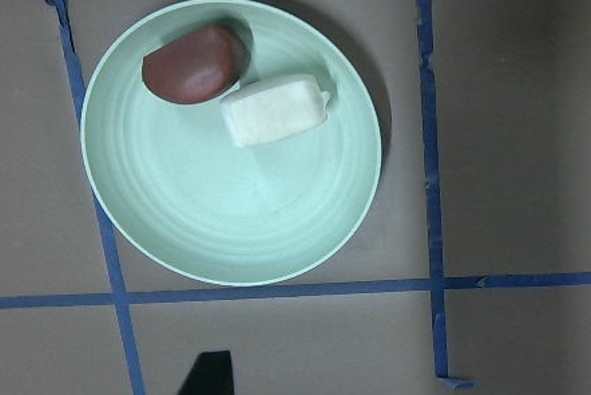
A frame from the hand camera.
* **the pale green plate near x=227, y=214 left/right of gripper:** left
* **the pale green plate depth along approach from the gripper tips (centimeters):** 28.3
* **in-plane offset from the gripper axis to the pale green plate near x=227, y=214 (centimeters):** 11.7 to the left, then 2.6 down
